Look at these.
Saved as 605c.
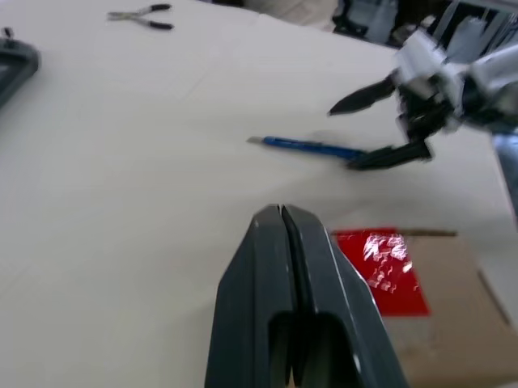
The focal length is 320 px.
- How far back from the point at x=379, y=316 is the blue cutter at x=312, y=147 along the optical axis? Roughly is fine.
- 288 mm
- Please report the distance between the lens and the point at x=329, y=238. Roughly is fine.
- 72 mm
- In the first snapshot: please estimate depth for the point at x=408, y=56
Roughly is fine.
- 294 mm
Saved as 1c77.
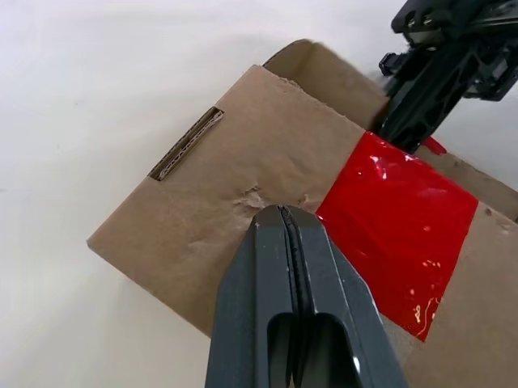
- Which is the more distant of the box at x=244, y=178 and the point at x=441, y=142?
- the point at x=441, y=142
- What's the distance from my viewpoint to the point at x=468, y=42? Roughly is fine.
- 147 mm
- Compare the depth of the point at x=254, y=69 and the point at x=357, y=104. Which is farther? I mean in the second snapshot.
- the point at x=357, y=104
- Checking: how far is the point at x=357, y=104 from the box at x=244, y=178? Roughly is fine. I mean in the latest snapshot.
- 84 mm
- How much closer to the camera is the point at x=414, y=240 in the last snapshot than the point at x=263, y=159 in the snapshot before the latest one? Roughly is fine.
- 228 mm
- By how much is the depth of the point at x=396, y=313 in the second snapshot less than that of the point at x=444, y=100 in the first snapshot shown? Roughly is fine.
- 187 mm
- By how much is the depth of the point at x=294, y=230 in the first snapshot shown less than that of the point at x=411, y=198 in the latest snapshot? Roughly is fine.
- 37 mm
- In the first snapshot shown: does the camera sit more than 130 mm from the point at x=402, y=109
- yes
